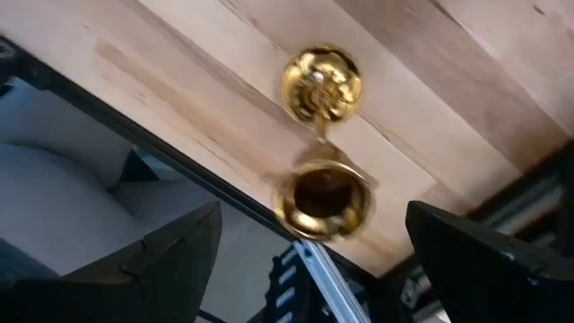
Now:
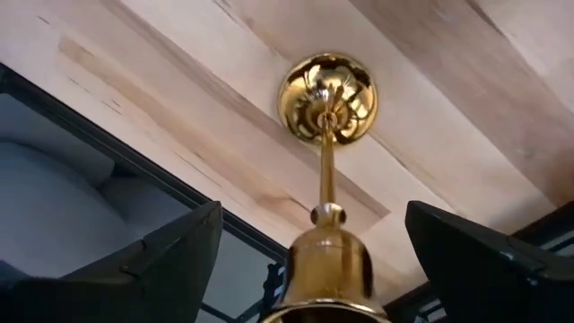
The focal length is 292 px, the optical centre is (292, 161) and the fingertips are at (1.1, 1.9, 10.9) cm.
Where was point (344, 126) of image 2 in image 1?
[336, 106]
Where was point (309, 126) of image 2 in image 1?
[309, 108]
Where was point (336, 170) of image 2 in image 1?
[330, 144]
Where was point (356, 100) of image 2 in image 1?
[346, 86]
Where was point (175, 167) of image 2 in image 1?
[191, 150]
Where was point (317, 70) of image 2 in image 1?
[311, 57]
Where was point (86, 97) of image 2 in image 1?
[117, 91]
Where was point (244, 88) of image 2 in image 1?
[251, 77]
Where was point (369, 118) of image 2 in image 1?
[358, 101]
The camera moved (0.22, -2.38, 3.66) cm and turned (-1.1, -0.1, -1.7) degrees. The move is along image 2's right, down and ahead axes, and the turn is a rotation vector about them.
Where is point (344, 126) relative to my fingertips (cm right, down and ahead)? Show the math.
Match in image 1: (336, 106)
Lens distortion: small
Corrected for the turn = (336, 106) rotated by (1.1, 0.1, 1.7) degrees = (338, 102)
Parallax in y = 102 - 126 = -24 px
Pixels from centre = 102 - 161 = -59 px
Depth = (focal length · move down - pixels from centre · move ahead) / parallax = (292 · (-2.38) - (-59) · 3.66) / (-24) = (-694.96 - (-215.94)) / (-24) = -479.02 / (-24) = 20.0 cm
Right of the camera = (x - centre x) · depth / focal length = (344 - 292) · 20.0 / 292 = 3.6 cm
Down from the camera = (y - centre y) · depth / focal length = (126 - 161) · 20.0 / 292 = -2.4 cm
From the fingertips = (right, down, depth) - fingertips = (3.6, -2.4, 20.0) - (1.1, 1.9, 10.9) = (2.5, -4.3, 9.1) cm
Would the fingertips close on that exact spot? no
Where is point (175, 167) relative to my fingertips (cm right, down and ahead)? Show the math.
Match in image 1: (191, 150)
Lens distortion: small
Corrected for the turn = (191, 150) rotated by (1.1, 0.1, 1.7) degrees = (192, 141)
Parallax in y = 141 - 167 = -26 px
Pixels from centre = 141 - 161 = -20 px
Depth = (focal length · move down - pixels from centre · move ahead) / parallax = (292 · (-2.38) - (-20) · 3.66) / (-26) = (-694.96 - (-73.2)) / (-26) = -621.76 / (-26) = 23.9 cm
Right of the camera = (x - centre x) · depth / focal length = (175 - 292) · 23.9 / 292 = -9.6 cm
Down from the camera = (y - centre y) · depth / focal length = (167 - 161) · 23.9 / 292 = 0.5 cm
From the fingertips = (right, down, depth) - fingertips = (-9.6, 0.5, 23.9) - (1.1, 1.9, 10.9) = (-10.7, -1.4, 13.0) cm
Would the fingertips close on that exact spot? no
